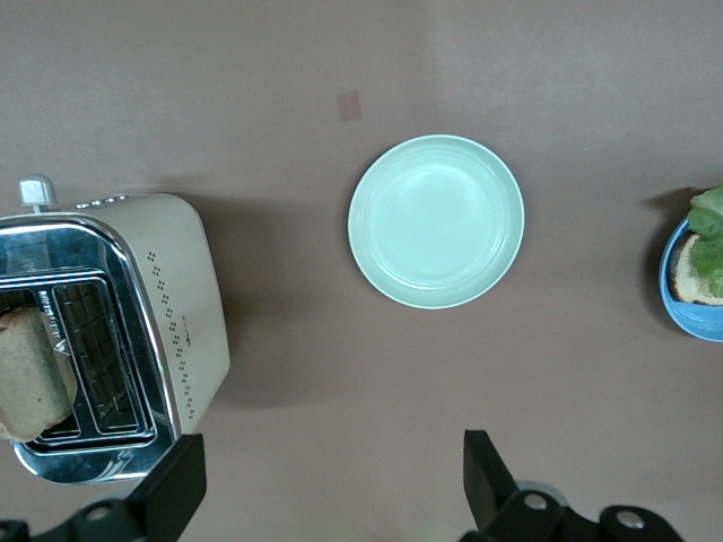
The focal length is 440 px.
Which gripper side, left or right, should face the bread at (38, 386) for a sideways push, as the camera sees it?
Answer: left
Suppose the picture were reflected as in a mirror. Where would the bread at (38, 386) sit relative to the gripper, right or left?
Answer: right
